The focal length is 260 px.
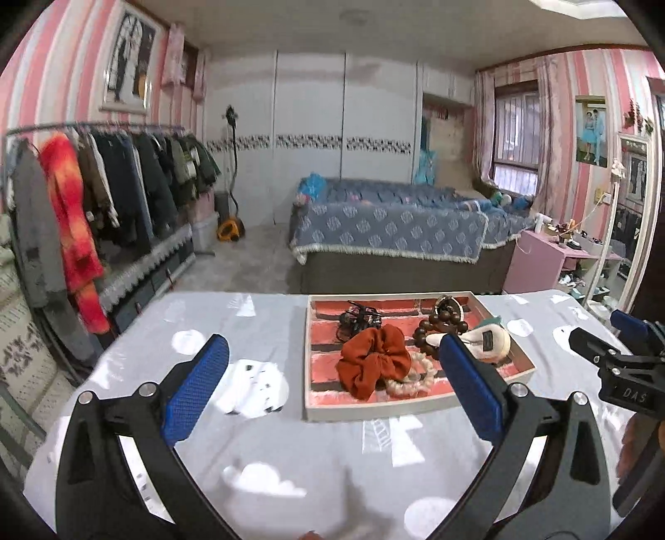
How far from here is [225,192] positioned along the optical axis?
300.6cm

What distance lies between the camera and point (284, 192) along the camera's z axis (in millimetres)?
3403

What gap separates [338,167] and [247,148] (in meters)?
1.268

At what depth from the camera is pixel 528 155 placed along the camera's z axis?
230.9cm

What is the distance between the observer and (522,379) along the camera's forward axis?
0.869 ft

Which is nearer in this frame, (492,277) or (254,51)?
(492,277)

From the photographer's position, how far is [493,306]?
1.571 feet

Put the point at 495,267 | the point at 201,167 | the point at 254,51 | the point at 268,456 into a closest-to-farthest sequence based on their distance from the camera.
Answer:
the point at 268,456, the point at 495,267, the point at 201,167, the point at 254,51

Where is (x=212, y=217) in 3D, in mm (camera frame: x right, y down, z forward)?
(-1437, -573, 2813)

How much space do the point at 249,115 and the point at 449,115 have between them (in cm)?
297.9

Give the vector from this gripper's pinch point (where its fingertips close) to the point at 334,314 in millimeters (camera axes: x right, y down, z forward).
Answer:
(4, 55, 333)

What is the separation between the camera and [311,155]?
10.617 feet

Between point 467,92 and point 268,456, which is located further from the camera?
point 467,92

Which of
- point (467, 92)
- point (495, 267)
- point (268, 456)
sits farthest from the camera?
point (467, 92)

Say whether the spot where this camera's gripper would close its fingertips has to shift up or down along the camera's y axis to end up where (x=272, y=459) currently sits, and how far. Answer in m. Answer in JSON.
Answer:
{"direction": "down", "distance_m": 0.170}

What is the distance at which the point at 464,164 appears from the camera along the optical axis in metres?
3.346

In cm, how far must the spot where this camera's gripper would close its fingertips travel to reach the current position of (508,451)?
10.2

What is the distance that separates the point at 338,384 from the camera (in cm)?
31.4

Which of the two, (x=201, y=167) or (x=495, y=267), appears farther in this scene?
(x=201, y=167)

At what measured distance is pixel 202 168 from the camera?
209.8cm

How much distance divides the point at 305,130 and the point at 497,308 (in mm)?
3297

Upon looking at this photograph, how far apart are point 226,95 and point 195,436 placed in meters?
3.780

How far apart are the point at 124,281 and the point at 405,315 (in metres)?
1.667

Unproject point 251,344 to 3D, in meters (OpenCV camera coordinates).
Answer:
(-0.124, 0.123, 0.371)

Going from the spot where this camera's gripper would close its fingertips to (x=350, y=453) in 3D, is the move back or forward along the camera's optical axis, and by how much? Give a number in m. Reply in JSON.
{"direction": "forward", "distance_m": 0.090}

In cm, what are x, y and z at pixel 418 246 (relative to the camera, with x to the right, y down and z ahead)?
(57.3, -12.1, 163.3)

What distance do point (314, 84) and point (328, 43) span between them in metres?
0.658
